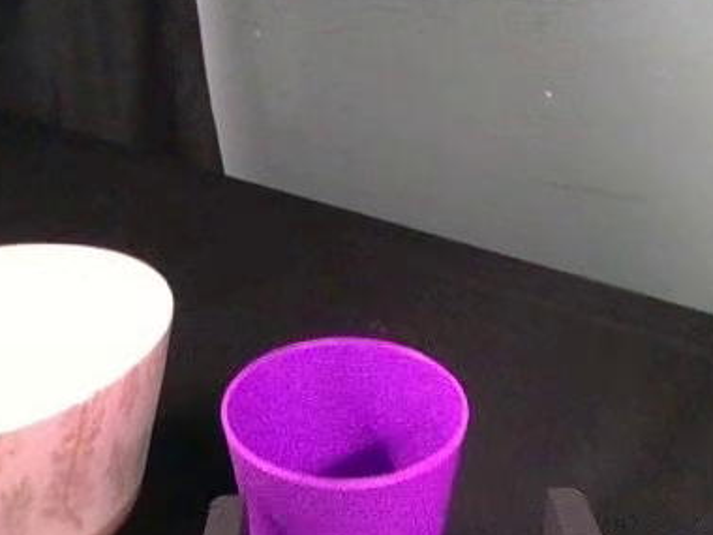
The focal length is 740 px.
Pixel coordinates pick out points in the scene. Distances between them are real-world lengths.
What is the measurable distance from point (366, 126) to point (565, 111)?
253 mm

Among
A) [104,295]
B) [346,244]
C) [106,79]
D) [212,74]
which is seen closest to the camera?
[104,295]

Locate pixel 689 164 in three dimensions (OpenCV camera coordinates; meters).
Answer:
(0.305, -0.095, 0.676)

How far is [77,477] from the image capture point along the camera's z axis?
0.218 meters

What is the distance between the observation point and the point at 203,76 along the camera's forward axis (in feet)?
2.979

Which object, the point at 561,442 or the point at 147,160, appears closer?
the point at 561,442

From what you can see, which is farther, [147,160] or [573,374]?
[147,160]

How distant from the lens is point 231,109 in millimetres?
1030

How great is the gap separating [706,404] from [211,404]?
22.8cm

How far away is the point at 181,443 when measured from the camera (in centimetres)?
32.3

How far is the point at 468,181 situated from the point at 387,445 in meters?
0.626

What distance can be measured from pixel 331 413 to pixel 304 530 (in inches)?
2.14

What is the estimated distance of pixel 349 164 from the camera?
3.053 ft

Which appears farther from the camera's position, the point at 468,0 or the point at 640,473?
the point at 468,0

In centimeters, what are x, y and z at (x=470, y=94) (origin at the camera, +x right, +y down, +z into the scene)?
(12.1, -18.5, 78.8)

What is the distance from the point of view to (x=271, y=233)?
50.5cm

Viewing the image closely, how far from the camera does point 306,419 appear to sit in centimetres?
23.0

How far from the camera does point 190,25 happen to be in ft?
2.896

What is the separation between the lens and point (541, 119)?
74.9 cm

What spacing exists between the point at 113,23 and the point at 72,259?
2.359 ft

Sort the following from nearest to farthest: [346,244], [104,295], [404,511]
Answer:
1. [404,511]
2. [104,295]
3. [346,244]

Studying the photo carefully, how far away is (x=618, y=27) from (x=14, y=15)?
0.686 m

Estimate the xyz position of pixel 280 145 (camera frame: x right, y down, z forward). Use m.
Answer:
(-0.103, -0.166, 0.997)
